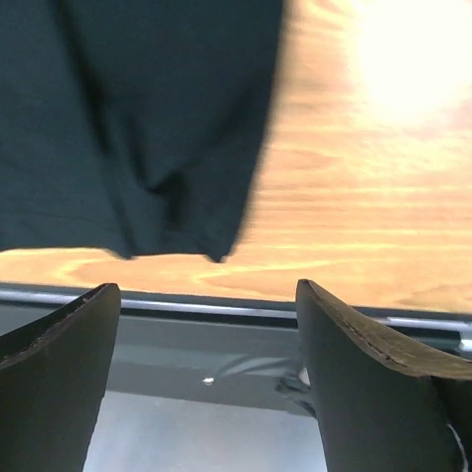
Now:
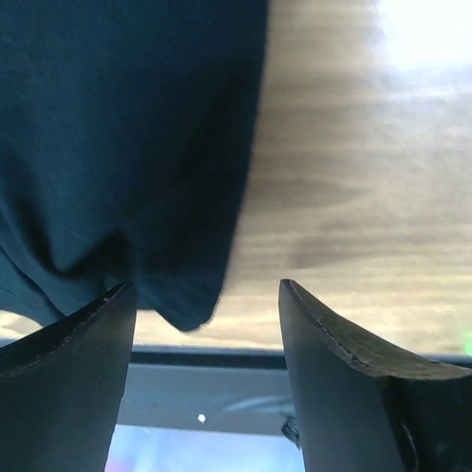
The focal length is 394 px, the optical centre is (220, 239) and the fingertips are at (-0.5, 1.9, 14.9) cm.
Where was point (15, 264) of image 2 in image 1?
[111, 197]
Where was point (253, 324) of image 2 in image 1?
[258, 272]
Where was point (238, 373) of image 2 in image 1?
[244, 327]
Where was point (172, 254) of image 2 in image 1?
[207, 198]
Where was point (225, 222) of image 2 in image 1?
[244, 178]
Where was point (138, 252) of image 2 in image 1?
[188, 196]
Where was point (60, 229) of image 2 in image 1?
[154, 160]
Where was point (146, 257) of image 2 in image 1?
[193, 201]
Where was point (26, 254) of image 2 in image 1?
[128, 179]
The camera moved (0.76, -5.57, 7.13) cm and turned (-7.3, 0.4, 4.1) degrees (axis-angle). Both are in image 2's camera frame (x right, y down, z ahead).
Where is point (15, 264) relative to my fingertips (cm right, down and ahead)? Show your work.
Match in image 1: (111, 197)
Lens distortion: small
With the camera's turn undone = (111, 197) rotated by (7.3, -0.4, -4.1) degrees = (101, 153)
Disparity in y = 153 - 264 = -111 px
Pixels from centre = 153 - 239 = -86 px
Depth = (focal length * move down - pixels from centre * move ahead) / disparity = (394 * (-5.57) - (-86) * 7.13) / (-111) = (-2194.58 - (-613.18)) / (-111) = -1581.4 / (-111) = 14.2 cm
Right of the camera = (x - centre x) * depth / focal length = (15 - 220) * 14.2 / 394 = -7.4 cm
Down from the camera = (y - centre y) * depth / focal length = (264 - 239) * 14.2 / 394 = 0.9 cm
From the fingertips = (right, down, depth) - fingertips = (-7.4, 0.9, 14.2) - (-0.5, 1.9, 14.9) = (-6.9, -1.0, -0.7) cm
Between the fingers? no
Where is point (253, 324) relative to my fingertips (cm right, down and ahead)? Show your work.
Match in image 1: (258, 272)
Lens distortion: small
With the camera's turn undone = (258, 272) rotated by (7.3, -0.4, -4.1) degrees = (256, 219)
Disparity in y = 219 - 324 = -105 px
Pixels from centre = 219 - 239 = -20 px
Depth = (focal length * move down - pixels from centre * move ahead) / disparity = (394 * (-5.57) - (-20) * 7.13) / (-105) = (-2194.58 - (-142.6)) / (-105) = -2051.98 / (-105) = 19.5 cm
Right of the camera = (x - centre x) * depth / focal length = (253 - 220) * 19.5 / 394 = 1.6 cm
Down from the camera = (y - centre y) * depth / focal length = (324 - 239) * 19.5 / 394 = 4.2 cm
From the fingertips = (right, down, depth) - fingertips = (1.6, 4.2, 19.5) - (-0.5, 1.9, 14.9) = (2.1, 2.3, 4.6) cm
Between the fingers? no
